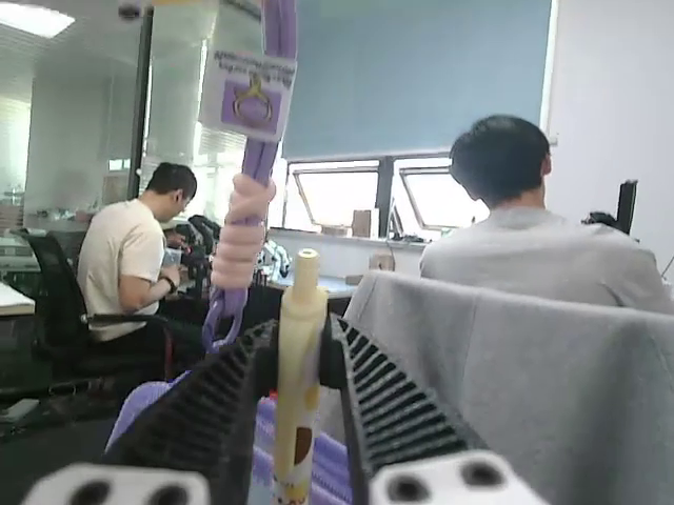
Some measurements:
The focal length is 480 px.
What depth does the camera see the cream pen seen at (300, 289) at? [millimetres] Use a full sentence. The distance from the camera to the cream pen seen at (300, 289) is 124 millimetres.
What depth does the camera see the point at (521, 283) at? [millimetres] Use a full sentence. The distance from the camera to the point at (521, 283) is 754 millimetres.
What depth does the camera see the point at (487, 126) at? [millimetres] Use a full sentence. The distance from the camera to the point at (487, 126) is 899 millimetres.
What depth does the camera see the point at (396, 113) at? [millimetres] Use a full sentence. The distance from the camera to the point at (396, 113) is 2506 millimetres.
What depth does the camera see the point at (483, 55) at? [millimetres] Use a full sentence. The distance from the camera to the point at (483, 55) is 2247 millimetres.
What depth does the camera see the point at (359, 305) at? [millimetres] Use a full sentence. The distance from the camera to the point at (359, 305) is 738 millimetres.
